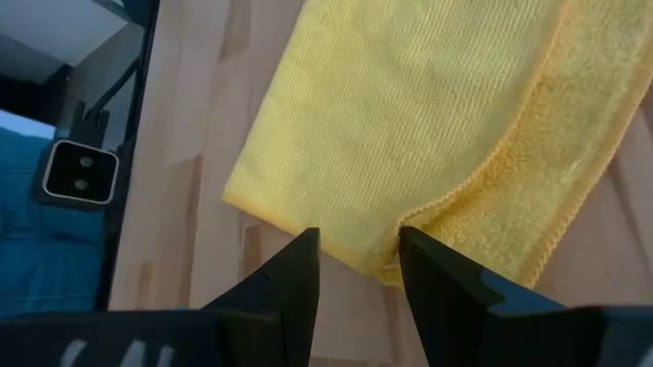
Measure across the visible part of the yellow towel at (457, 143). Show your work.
True size ≈ 15.8 cm
Edges: (246, 143), (617, 143)
Size in pixels = 617 − 246 = 371 px
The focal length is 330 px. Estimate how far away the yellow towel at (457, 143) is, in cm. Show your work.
Distance = focal length × true size ÷ size in pixels = 330 × 15.8 ÷ 371 = 14.1 cm
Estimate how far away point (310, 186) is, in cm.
16.0
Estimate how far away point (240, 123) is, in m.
0.211
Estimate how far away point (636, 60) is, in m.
0.105
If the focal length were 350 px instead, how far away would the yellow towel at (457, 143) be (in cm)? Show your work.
Distance = focal length × true size ÷ size in pixels = 350 × 15.8 ÷ 371 = 14.9 cm
